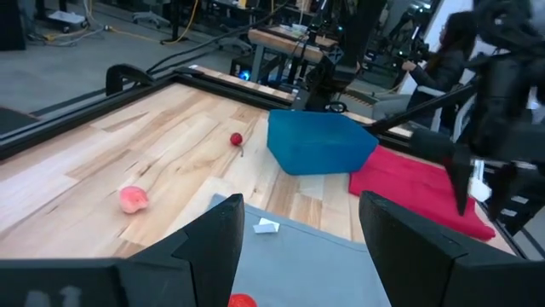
The lateral correction needed for the cherry at (236,139) is to the left.
The cherry at (236,139) lies ahead of the gripper tips, along the gripper axis, by 38.8 centimeters.
